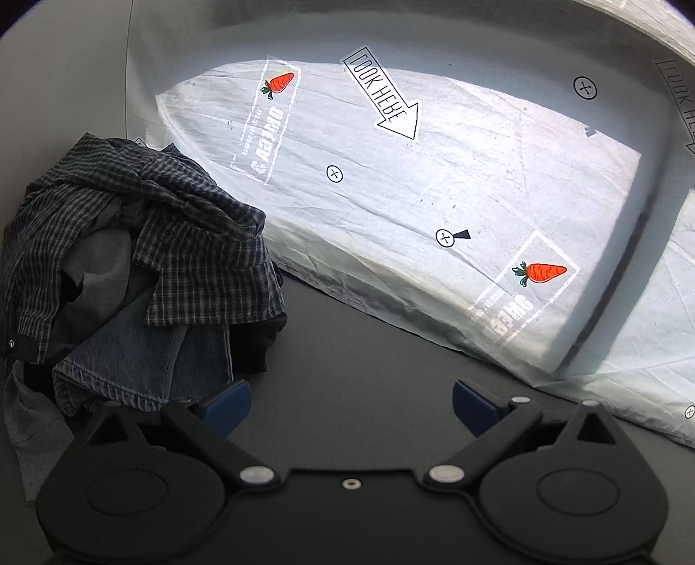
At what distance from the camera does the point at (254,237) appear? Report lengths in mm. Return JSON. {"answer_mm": 298}
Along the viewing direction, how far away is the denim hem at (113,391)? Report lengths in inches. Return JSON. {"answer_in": 9.1}
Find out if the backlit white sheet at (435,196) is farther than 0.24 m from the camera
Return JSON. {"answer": true}
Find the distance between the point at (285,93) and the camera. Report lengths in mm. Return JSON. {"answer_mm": 422}
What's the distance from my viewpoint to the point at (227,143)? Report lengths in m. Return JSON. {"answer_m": 0.514}
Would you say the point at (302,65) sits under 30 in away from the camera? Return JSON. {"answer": true}
